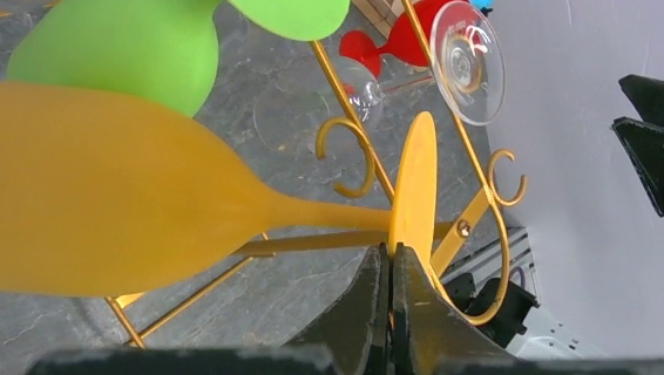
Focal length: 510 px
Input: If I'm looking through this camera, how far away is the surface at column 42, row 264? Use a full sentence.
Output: From the viewpoint of this photo, the surface at column 42, row 264 is 18.2 centimetres away.
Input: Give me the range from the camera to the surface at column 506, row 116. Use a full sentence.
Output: The surface at column 506, row 116 has a depth from the camera of 91.3 centimetres.
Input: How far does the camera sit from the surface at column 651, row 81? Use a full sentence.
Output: The surface at column 651, row 81 lies at roughly 38.0 centimetres from the camera.
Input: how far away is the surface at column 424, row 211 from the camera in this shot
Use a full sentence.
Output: The z-distance from the camera to the surface at column 424, row 211 is 16.8 centimetres.
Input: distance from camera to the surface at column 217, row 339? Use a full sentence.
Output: From where the picture was taken, the surface at column 217, row 339 is about 52.9 centimetres away.
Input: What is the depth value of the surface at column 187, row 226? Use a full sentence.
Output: The depth of the surface at column 187, row 226 is 17.8 centimetres.
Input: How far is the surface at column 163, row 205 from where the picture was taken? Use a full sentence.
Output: The camera sees the surface at column 163, row 205 at a depth of 17.6 centimetres.
